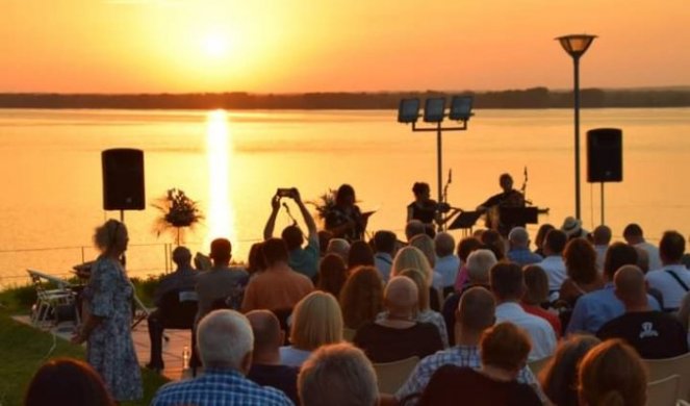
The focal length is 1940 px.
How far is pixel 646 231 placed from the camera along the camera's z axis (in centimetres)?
3663

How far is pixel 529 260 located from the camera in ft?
45.0

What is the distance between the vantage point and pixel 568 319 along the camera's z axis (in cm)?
1102

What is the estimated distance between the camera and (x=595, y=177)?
24529mm

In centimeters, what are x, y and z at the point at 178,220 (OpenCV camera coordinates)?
(-213, 22, 2484)

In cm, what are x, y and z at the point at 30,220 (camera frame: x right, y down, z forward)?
(-835, 46, 5160)

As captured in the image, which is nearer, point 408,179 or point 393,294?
point 393,294

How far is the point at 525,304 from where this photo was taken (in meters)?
10.0

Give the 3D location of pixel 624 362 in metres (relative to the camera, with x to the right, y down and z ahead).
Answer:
(0.89, 0.51, 6.14)

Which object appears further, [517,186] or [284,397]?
[517,186]

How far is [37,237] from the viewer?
1750 inches

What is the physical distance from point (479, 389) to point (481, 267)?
13.4 feet

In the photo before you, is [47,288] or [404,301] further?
[47,288]

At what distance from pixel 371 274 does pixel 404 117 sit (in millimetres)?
18584

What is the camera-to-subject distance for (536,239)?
16.1 m

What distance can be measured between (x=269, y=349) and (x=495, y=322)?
146cm

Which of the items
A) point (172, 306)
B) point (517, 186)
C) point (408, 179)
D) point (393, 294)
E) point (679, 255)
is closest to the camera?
point (393, 294)

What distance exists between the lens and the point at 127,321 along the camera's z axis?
1099cm

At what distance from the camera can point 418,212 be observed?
71.6ft

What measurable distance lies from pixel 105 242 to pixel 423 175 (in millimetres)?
64240

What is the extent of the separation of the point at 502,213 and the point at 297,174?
56576 millimetres

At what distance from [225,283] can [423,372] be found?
5342 mm

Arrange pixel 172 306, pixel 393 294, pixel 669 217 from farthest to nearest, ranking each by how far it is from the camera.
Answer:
pixel 669 217 > pixel 172 306 > pixel 393 294
